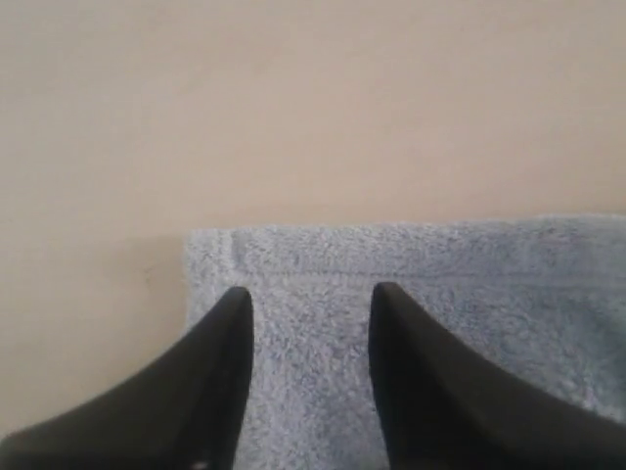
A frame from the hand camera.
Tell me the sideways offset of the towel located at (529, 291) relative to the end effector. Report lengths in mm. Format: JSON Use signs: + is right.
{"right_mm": 68}
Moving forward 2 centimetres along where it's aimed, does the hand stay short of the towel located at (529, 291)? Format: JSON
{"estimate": true}
